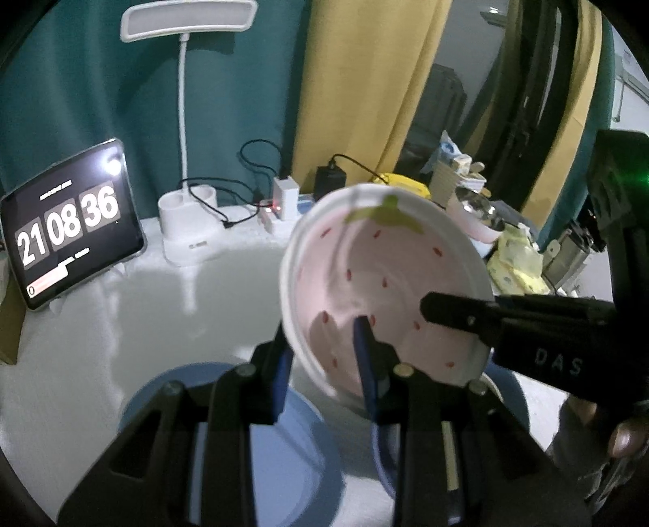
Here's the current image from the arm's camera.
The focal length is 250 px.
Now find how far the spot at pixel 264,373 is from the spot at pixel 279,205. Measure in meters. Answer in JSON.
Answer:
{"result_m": 0.321}
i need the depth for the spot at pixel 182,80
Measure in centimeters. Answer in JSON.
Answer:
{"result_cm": 20.4}
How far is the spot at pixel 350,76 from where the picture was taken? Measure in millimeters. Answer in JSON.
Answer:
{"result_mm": 294}
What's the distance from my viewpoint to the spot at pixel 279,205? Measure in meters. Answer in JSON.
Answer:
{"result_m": 0.371}
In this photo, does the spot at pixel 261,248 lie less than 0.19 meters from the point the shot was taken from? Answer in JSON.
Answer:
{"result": false}
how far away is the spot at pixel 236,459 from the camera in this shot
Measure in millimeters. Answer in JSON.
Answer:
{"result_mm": 42}
